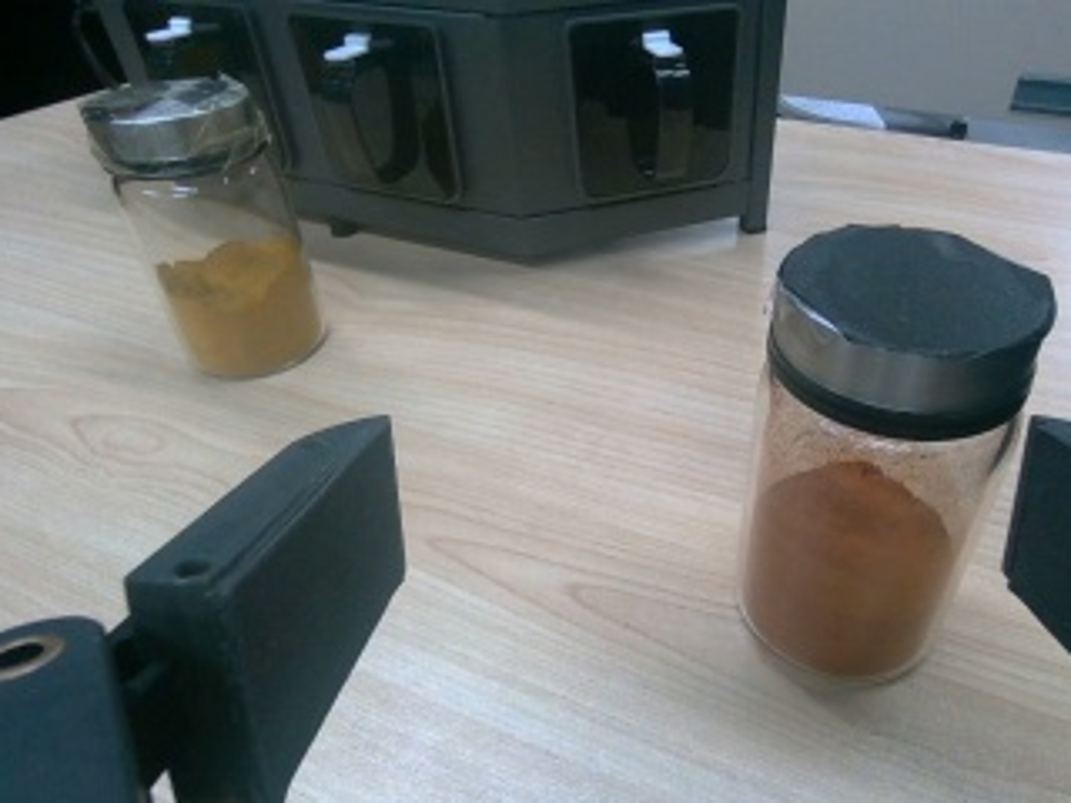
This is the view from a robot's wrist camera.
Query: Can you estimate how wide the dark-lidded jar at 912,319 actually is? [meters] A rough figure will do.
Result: The dark-lidded jar at 912,319: about 0.06 m.
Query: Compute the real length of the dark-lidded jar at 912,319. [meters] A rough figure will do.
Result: I'd put the dark-lidded jar at 912,319 at 0.12 m.
